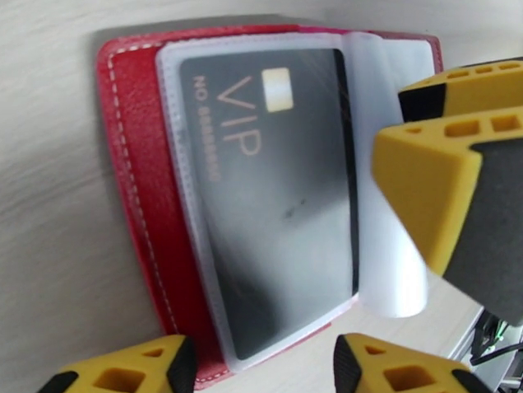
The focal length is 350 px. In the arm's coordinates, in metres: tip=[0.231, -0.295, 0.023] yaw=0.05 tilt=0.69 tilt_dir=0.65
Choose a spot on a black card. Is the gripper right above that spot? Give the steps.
Black card: pixel (284, 208)
Going straight down, the gripper lands at: (240, 345)
Offset right in the picture: about 0.014 m
Offset up in the picture: about 0.042 m
Picture right, in the arm's axes = (cos(yaw), sin(yaw)) = (cos(0.05), sin(0.05)) = (0.999, 0.050)
Picture up, in the arm's axes = (-sin(yaw), cos(yaw)) = (-0.050, 0.999)
Move = offset right * picture right + offset up * picture up = 0.014 * (0.999, 0.050) + 0.042 * (-0.050, 0.999) = (0.012, 0.043) m
Goal = tip + move = (0.231, -0.295) + (0.012, 0.043) = (0.243, -0.252) m
Distance to move = sqrt(0.012^2 + 0.043^2) = 0.045 m
Lined up (within 0.02 m)? 0.045 >= 0.02, so no
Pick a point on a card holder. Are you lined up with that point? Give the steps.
Card holder: pixel (135, 150)
Going straight down, the gripper lands at: (240, 345)
Offset right in the picture: about -0.029 m
Offset up in the picture: about 0.059 m
Picture right, in the arm's axes = (cos(yaw), sin(yaw)) = (cos(0.05), sin(0.05)) = (0.999, 0.050)
Picture up, in the arm's axes = (-sin(yaw), cos(yaw)) = (-0.050, 0.999)
Move = offset right * picture right + offset up * picture up = -0.029 * (0.999, 0.050) + 0.059 * (-0.050, 0.999) = (-0.032, 0.057) m
Goal = tip + move = (0.231, -0.295) + (-0.032, 0.057) = (0.199, -0.238) m
Distance to move = sqrt((-0.032)^2 + 0.057^2) = 0.065 m
Lined up (within 0.02 m)? 0.065 >= 0.02, so no
